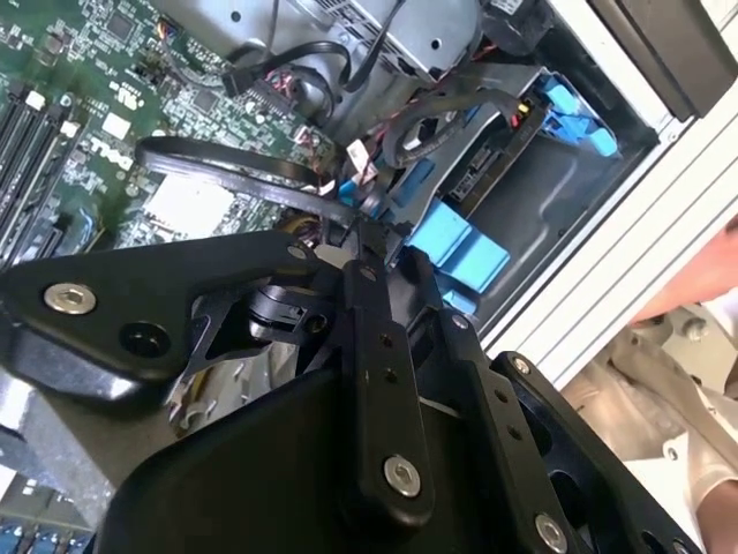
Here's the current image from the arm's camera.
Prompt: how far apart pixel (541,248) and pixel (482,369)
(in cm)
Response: 17 centimetres

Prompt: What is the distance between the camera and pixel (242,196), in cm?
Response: 32 centimetres

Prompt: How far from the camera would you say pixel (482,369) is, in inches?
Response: 4 inches

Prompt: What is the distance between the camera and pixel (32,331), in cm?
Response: 6 centimetres

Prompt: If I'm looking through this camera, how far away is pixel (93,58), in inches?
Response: 11 inches

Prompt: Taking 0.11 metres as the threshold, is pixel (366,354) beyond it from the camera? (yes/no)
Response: No

